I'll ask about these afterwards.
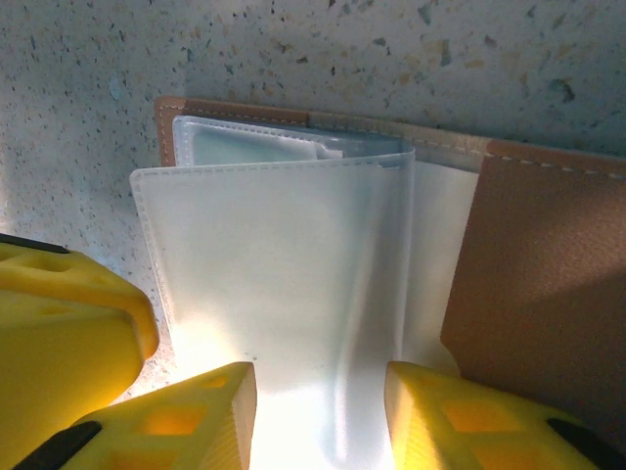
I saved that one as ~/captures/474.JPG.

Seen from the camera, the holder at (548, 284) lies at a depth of 6.8 cm.
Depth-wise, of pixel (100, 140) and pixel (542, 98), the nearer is pixel (542, 98).
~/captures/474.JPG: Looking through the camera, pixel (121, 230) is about 17.2 cm away.
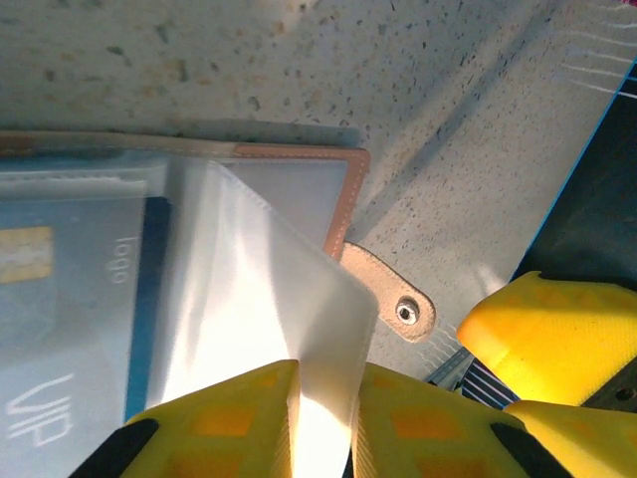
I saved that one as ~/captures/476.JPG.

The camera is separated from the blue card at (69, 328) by 8.1 cm.
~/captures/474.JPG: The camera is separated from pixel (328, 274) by 9.7 cm.
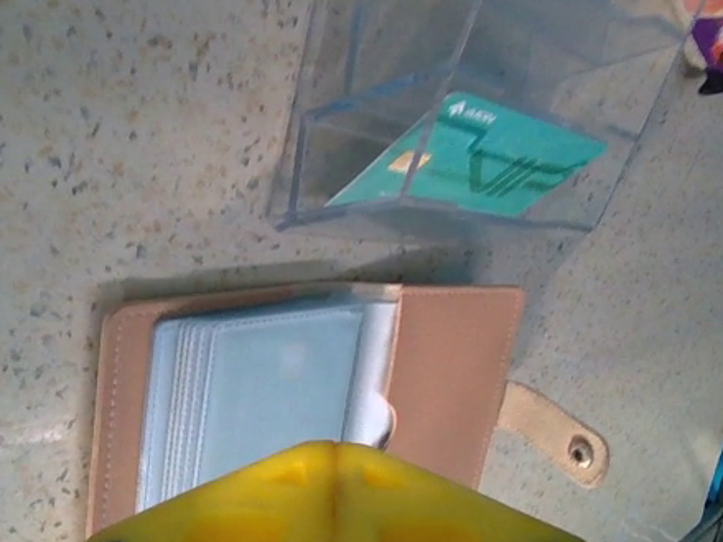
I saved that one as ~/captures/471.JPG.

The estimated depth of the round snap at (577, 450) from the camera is 24.8 cm.
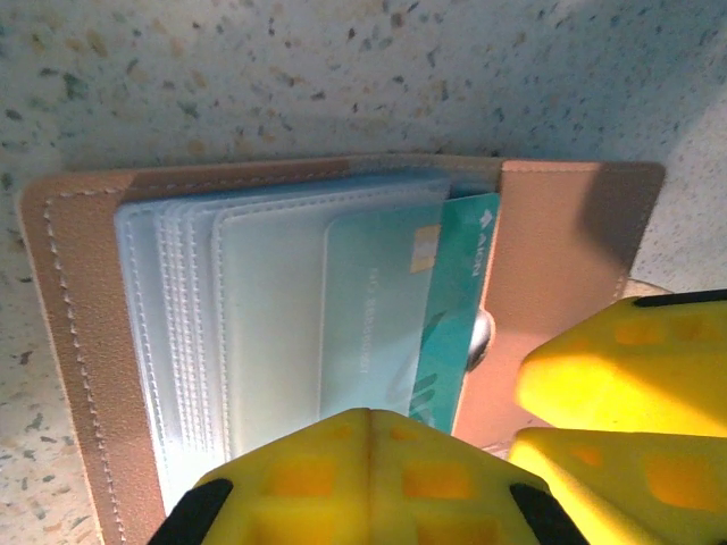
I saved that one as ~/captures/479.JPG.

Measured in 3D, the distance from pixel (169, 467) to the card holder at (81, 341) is 3.4 cm.
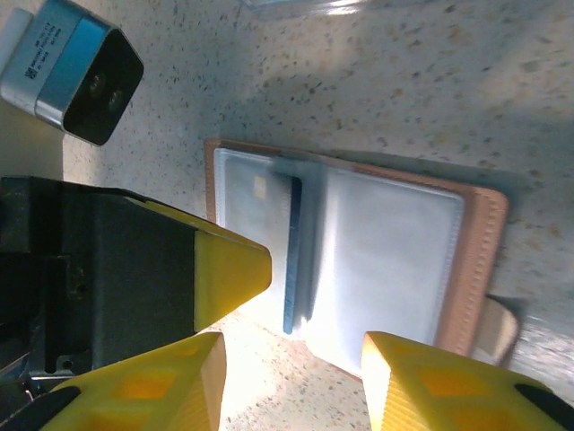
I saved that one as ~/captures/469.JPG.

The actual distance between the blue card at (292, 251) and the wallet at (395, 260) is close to 5.1 cm.
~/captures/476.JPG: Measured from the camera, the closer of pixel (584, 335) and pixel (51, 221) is pixel (51, 221).
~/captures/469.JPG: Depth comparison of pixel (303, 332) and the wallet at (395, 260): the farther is pixel (303, 332).
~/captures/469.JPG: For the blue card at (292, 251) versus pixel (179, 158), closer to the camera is the blue card at (292, 251).
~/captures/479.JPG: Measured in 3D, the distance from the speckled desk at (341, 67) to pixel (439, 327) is 6.5 cm.
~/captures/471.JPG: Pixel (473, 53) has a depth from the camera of 22.4 cm.
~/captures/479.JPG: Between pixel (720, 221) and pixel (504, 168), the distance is 22.4 cm.
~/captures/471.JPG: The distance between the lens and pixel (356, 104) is 19.4 cm.
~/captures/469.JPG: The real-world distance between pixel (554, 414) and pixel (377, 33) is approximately 12.9 cm.
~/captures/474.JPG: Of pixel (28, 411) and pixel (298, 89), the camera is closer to pixel (28, 411).
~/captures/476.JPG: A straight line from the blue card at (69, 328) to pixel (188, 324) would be 3.1 cm long.
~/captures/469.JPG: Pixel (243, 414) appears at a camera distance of 26.0 cm.
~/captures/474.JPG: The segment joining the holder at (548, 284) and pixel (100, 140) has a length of 16.8 cm.
